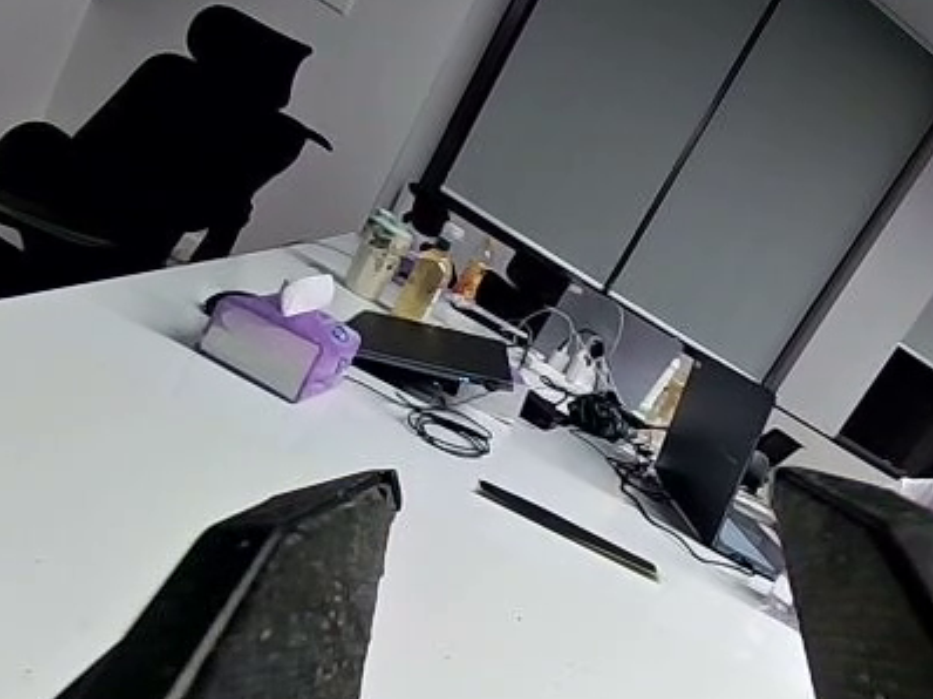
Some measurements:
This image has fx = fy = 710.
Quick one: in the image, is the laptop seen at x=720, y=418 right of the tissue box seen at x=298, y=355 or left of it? right
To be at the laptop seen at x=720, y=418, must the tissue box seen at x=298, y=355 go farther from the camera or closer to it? farther
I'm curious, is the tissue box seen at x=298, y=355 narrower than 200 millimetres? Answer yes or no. yes
